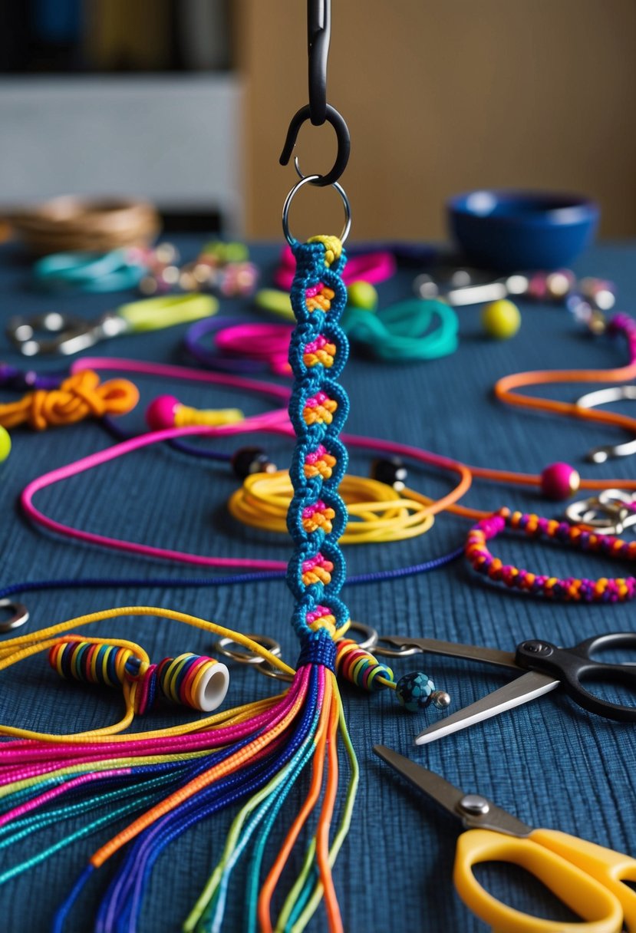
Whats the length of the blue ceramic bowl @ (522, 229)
It's about 0.11 metres long.

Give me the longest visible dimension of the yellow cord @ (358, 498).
It comes to about 0.10 metres.

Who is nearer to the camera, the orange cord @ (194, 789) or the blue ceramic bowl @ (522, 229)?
The nearer one is the orange cord.

